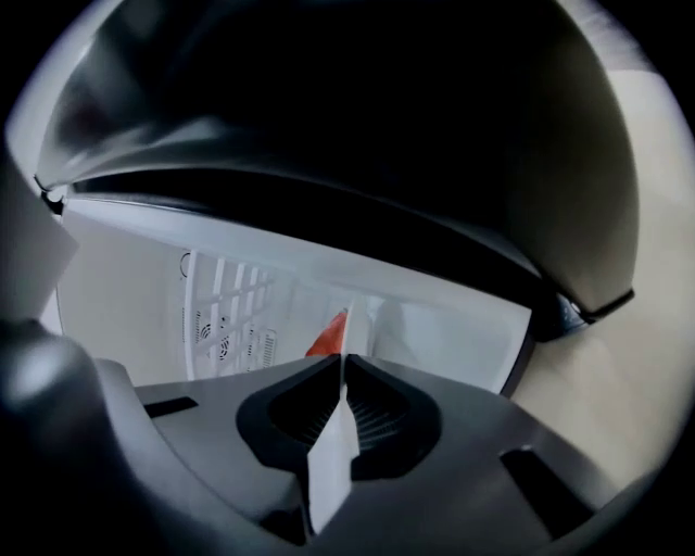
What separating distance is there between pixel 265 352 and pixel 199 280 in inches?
6.77

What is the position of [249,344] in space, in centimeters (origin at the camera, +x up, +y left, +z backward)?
(-11.9, 17.1, -24.8)

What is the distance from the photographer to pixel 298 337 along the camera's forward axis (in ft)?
0.831

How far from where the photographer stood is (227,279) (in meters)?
0.236

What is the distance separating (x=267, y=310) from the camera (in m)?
0.247

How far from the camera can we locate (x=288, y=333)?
252 millimetres

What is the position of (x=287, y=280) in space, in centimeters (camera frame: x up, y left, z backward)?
(-0.7, 9.4, -24.6)

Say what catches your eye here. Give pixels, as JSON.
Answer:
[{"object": "white plate", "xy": [331, 456]}, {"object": "white slotted panel", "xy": [235, 304]}]

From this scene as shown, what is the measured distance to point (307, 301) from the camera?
0.251 metres

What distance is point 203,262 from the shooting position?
229mm

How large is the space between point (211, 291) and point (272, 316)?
0.119 m

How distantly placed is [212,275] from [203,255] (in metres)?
0.038

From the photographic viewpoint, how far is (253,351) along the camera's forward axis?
250 millimetres

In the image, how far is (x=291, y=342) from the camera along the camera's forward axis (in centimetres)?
25.3
